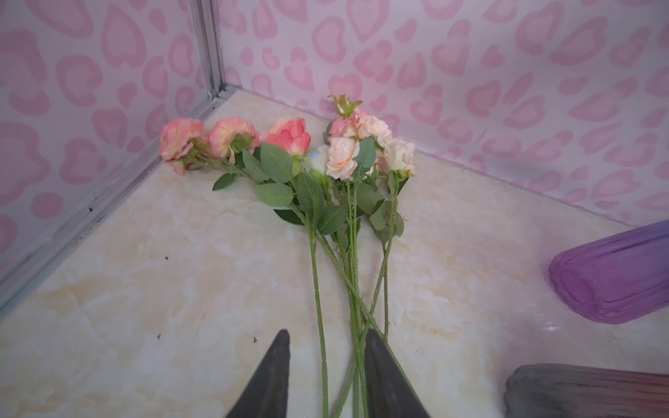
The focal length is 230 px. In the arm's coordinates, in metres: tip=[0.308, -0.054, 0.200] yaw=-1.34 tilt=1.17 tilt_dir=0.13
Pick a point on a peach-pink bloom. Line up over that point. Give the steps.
Peach-pink bloom: pixel (228, 126)
Spot straight below the gripper: (283, 387)
Gap right in the image ≈ -0.116 m
Gap up in the image ≈ 0.291 m
Image right, in the arm's axes = (cos(yaw), sin(yaw)) = (cos(-1.34), sin(-1.34)) = (0.229, -0.973)
Image up, in the arm's axes = (-sin(yaw), cos(yaw)) = (0.973, 0.229)
Move = gap right × image right + gap up × image up = -0.116 × (0.229, -0.973) + 0.291 × (0.973, 0.229) = (0.257, 0.180) m
Goal = tip + move = (0.308, -0.054) + (0.257, 0.180) = (0.565, 0.126) m
Distance to move = √(0.257² + 0.180²) = 0.314 m
Already lined up (within 0.02 m)? 0.314 ≥ 0.02, so no
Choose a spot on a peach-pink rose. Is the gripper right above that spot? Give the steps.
Peach-pink rose: pixel (182, 131)
Spot straight below the gripper: (283, 387)
Gap right in the image ≈ -0.171 m
Gap up in the image ≈ 0.265 m
Image right, in the arm's axes = (cos(yaw), sin(yaw)) = (cos(-1.34), sin(-1.34)) = (0.229, -0.973)
Image up, in the arm's axes = (-sin(yaw), cos(yaw)) = (0.973, 0.229)
Move = gap right × image right + gap up × image up = -0.171 × (0.229, -0.973) + 0.265 × (0.973, 0.229) = (0.219, 0.227) m
Goal = tip + move = (0.308, -0.054) + (0.219, 0.227) = (0.527, 0.173) m
Distance to move = √(0.219² + 0.227²) = 0.315 m
Lined up (within 0.02 m)? 0.315 ≥ 0.02, so no
